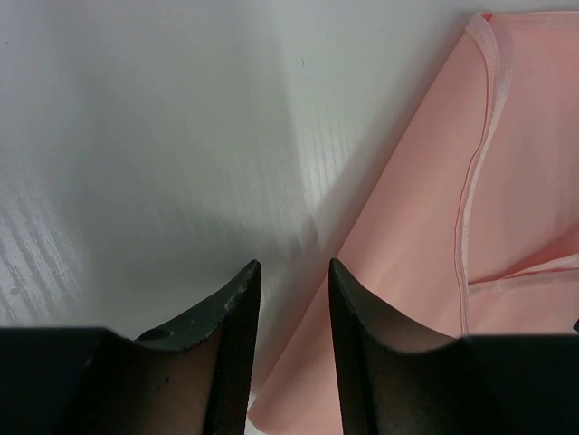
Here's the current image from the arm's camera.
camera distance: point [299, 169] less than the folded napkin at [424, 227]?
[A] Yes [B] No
A

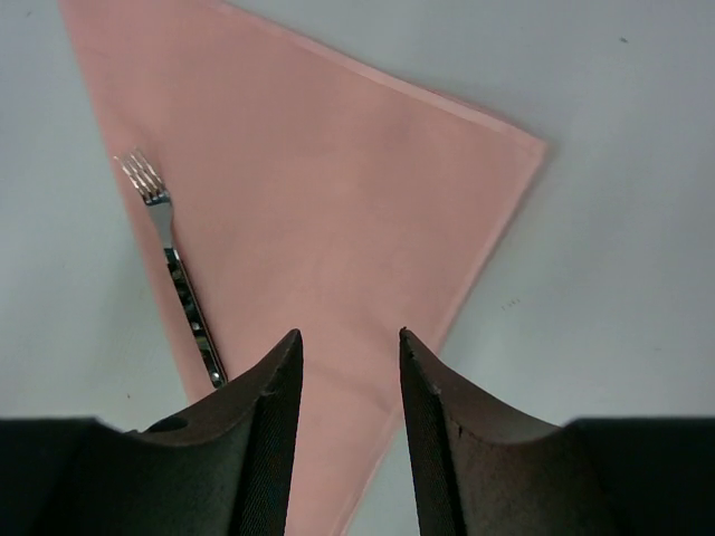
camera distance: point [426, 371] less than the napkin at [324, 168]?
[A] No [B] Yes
B

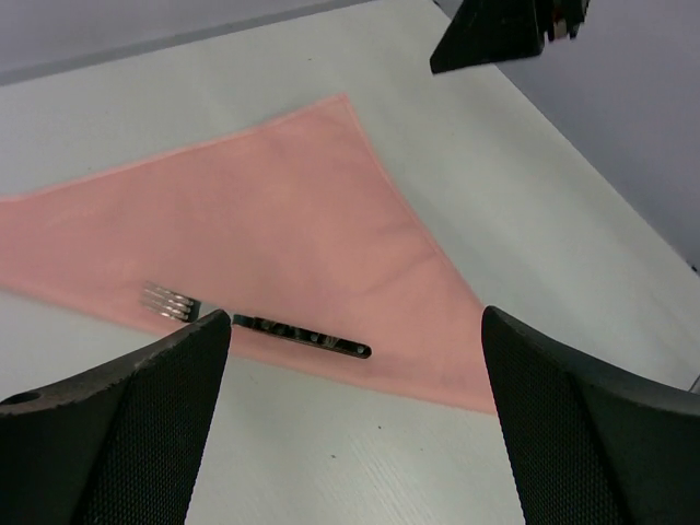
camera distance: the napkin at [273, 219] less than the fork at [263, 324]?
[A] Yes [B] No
B

